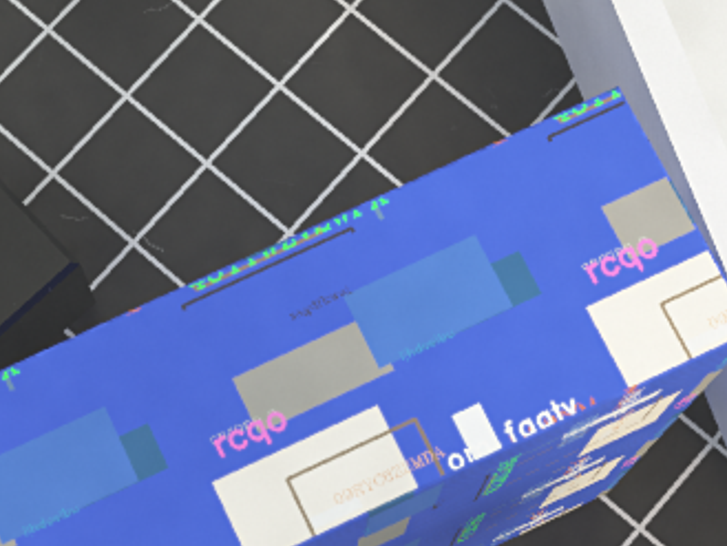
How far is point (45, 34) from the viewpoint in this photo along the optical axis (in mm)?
684

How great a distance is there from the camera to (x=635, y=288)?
0.439 m

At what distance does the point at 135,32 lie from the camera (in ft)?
2.247

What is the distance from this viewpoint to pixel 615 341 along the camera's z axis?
0.436 m
